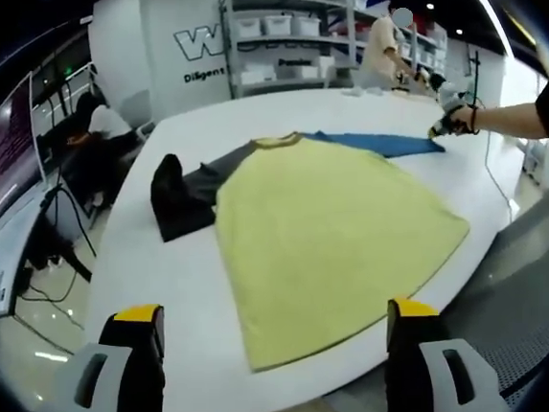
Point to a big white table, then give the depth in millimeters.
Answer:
(200, 298), 196 millimeters

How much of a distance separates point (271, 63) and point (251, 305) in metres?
2.920

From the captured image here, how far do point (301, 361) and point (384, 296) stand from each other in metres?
0.107

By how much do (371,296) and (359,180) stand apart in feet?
0.691

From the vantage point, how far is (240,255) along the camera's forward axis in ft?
0.772

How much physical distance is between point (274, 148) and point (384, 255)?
0.323 meters

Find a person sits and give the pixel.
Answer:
[100, 125]

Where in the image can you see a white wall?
(167, 39)

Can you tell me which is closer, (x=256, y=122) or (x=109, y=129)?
(x=256, y=122)

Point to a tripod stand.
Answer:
(57, 188)

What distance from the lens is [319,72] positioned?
6.820ft

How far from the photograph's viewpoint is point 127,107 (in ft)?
5.022

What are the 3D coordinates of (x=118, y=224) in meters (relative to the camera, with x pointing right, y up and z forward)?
(-0.294, -0.033, 0.300)

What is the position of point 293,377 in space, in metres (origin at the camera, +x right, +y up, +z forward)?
(0.017, -0.147, 0.130)

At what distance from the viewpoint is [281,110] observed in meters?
0.713

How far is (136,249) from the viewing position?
9.97 inches

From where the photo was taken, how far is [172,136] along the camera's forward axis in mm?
636

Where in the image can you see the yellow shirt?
[325,240]

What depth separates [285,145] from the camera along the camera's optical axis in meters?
0.447

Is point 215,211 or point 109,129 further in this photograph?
point 109,129

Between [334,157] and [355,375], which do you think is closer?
[355,375]

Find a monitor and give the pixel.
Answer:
(4, 154)

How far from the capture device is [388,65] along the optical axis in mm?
1169
